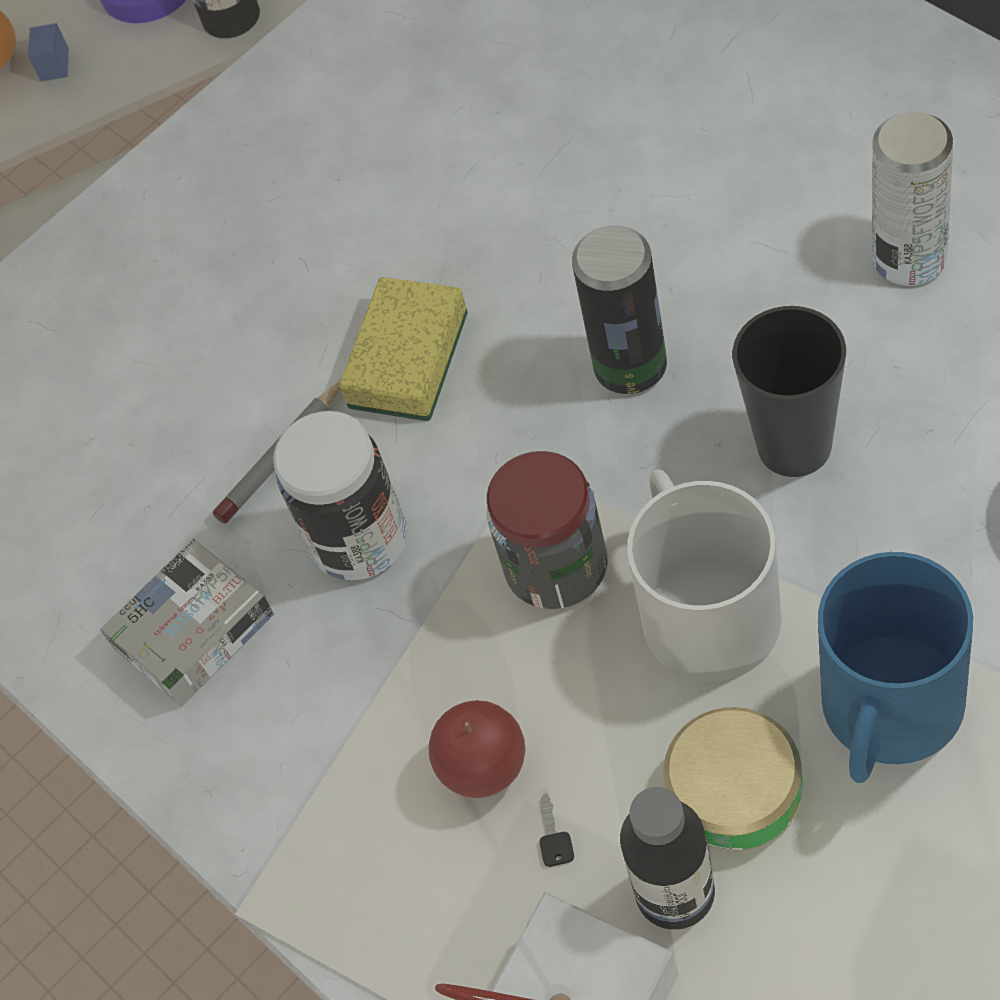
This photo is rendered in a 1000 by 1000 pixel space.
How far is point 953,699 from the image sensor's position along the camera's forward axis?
123.8 cm

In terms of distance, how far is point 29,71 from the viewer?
2.067 meters

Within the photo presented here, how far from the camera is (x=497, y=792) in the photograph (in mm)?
1298

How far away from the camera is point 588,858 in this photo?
1.288 metres

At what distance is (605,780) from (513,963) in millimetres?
150

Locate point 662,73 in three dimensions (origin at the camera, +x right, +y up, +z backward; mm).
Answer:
(127, 334, -1610)

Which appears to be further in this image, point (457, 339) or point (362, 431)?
point (457, 339)

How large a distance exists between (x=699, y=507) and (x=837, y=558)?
116mm

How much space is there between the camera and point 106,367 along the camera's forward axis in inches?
60.92

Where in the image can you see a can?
[911, 197]

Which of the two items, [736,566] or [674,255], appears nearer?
[736,566]

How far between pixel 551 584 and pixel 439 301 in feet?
0.853

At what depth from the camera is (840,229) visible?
150.7 centimetres

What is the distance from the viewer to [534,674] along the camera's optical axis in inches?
53.49

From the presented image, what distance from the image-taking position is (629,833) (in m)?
1.179

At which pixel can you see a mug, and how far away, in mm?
(705,567), 1375 mm

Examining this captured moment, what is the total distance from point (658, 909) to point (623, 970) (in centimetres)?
4.7

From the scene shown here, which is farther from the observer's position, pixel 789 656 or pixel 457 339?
pixel 457 339

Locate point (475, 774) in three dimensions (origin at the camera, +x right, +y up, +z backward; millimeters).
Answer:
(-15, -171, -1278)
